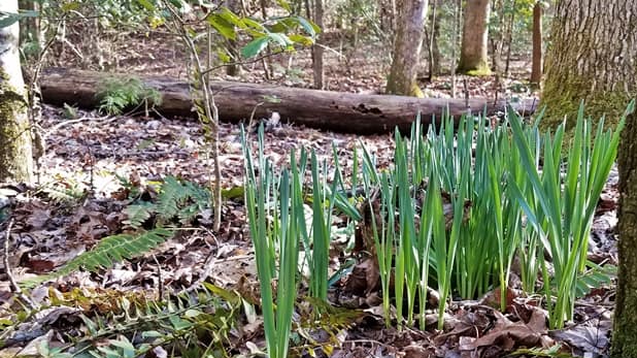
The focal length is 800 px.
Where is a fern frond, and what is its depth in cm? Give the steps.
Pixel: (109, 253)
Edge pixels: (22, 284), (172, 231)
Span in the image = √((172 − 22)² + (284 − 231)²) = 159 px
Real span ≈ 24.4 cm
Distance = focal length × real span ÷ span in the image = 800 × 24.4 ÷ 159 = 122.8 cm
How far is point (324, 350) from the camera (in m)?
1.05
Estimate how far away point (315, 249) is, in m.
1.07
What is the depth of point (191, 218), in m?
1.63
